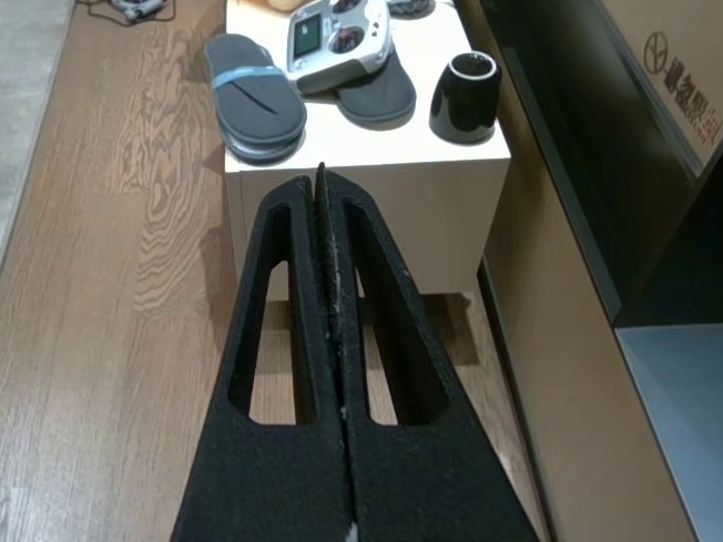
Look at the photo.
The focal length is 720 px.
Prompt: camera to the surface at (530, 60) distance pls
Use m. Tell me briefly.
Response: It's 1.07 meters away.

Prompt: Camera-to-surface at (92, 32) range (m)? Tell me briefly.
Response: The camera is 1.74 meters from the surface at (92, 32).

Prompt: Could you work out the distance between the surface at (79, 2) and the surface at (92, 32) (m)? Tell me briefly.
Response: They're about 0.16 meters apart.

Prompt: Which is nearer to the camera, would you say: the surface at (40, 541) or the surface at (79, 2)? Tell me briefly.
Response: The surface at (40, 541) is nearer the lens.

Prompt: How far into the scene is the surface at (521, 143), counting from the camera (m)? Tell me briefly.
Response: Around 1.08 meters.

Prompt: Give me the depth of the surface at (197, 121). Use m. Tell me briefly.
Response: The surface at (197, 121) sits about 1.56 meters away.

Prompt: Quick one: depth of the surface at (154, 307) (m)? Tell me briefly.
Response: It's about 1.25 meters away.

